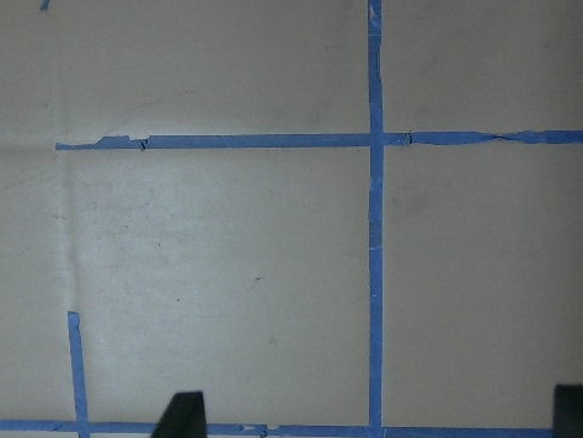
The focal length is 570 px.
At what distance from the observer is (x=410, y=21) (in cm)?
40.9

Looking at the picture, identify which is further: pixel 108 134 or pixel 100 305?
pixel 100 305

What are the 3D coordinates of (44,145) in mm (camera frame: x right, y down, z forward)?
(-192, -58, 460)

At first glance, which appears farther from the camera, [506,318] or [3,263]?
[3,263]

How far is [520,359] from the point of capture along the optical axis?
1.471ft

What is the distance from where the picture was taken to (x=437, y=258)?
441mm

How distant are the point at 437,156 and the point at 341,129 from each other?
76mm

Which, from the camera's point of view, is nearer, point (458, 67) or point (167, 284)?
point (458, 67)

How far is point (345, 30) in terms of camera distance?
416 millimetres

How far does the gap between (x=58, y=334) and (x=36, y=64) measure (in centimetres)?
21.7

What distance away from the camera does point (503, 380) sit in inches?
17.85

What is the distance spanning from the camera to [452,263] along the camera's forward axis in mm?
440

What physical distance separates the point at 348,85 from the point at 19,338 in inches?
13.44

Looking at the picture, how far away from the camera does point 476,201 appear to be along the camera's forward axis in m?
0.428

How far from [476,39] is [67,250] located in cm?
35.8

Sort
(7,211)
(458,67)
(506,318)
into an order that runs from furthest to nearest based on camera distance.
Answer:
(7,211) > (506,318) > (458,67)

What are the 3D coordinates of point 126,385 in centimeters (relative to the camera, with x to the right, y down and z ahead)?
(-13.7, 13.8, 49.3)

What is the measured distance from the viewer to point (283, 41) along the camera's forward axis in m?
0.423

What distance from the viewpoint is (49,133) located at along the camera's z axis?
45.8cm

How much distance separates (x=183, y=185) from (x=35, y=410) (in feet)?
0.775

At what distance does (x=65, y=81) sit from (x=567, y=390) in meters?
0.421

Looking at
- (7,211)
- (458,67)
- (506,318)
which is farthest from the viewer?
(7,211)

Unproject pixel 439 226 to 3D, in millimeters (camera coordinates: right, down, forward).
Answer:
(114, 6, 436)
